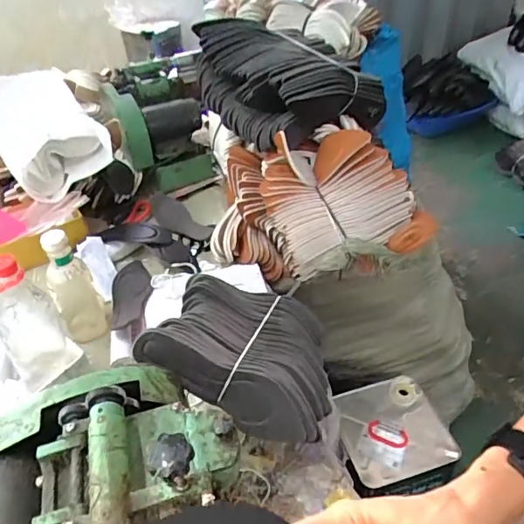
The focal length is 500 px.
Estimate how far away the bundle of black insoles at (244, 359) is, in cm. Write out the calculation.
Opposite edges: (147, 330), (316, 440)
Actual span ~ 31.6 cm
Apparent span = sqrt((316 - 147)**2 + (440 - 330)**2) = 202 px
Depth = focal length * actual span / apparent span = 500 * 31.6 / 202 = 78.2 cm
